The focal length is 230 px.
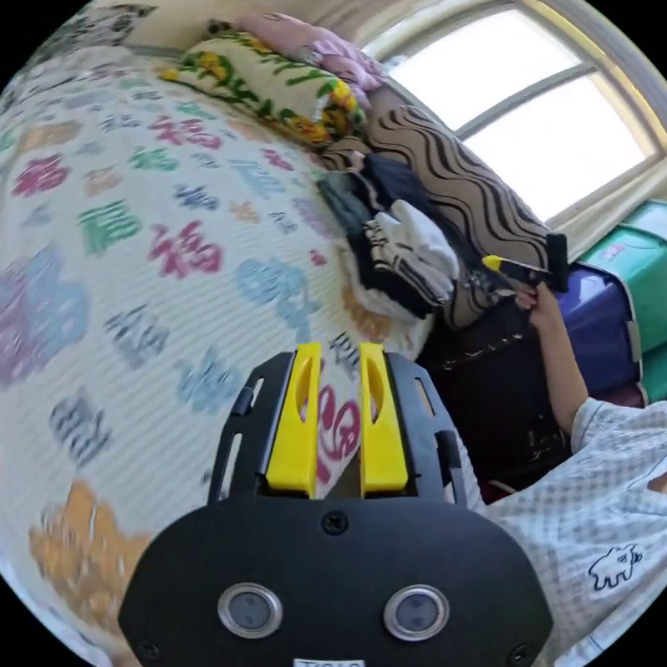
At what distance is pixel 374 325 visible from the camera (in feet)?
2.608

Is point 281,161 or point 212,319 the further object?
point 281,161

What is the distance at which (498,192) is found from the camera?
99.3cm

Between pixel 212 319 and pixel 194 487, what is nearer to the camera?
pixel 194 487

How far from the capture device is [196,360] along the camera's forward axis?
368 millimetres

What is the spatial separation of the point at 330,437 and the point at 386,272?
51.0 cm

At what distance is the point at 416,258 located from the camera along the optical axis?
66.7 centimetres

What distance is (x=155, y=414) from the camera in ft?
0.938

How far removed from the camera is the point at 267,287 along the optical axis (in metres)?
0.550

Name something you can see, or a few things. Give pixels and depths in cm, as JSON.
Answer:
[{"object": "white short sleeve", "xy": [421, 243], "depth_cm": 65.3}, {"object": "wavy-striped cushion", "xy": [471, 198], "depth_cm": 105.8}]

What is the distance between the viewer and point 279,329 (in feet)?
1.709

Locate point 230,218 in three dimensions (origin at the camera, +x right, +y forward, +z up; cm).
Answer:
(-28.1, 55.7, 31.1)

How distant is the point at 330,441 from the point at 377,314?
0.496m

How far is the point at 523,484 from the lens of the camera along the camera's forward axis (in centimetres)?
84.3

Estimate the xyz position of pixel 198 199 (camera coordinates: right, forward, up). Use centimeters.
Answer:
(-36.2, 50.6, 35.7)

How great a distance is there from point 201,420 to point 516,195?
1753 mm

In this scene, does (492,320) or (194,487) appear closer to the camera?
(194,487)

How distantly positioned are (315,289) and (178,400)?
46.2cm
